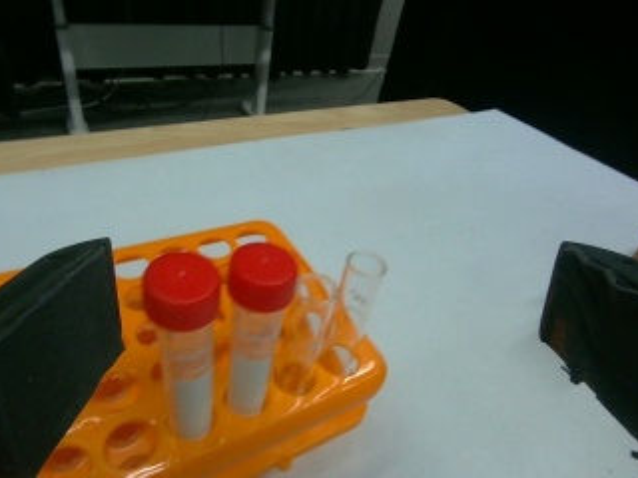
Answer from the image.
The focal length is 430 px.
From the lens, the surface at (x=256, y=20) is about 206 cm away.
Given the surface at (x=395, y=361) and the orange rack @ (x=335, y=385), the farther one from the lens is the surface at (x=395, y=361).
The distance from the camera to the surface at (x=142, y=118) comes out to 177 cm.
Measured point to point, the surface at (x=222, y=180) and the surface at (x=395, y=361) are 22 cm apart.
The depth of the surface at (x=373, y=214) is 38 cm.
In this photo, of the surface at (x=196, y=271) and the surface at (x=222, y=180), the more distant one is the surface at (x=222, y=180).
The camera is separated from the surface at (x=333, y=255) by 33 cm.
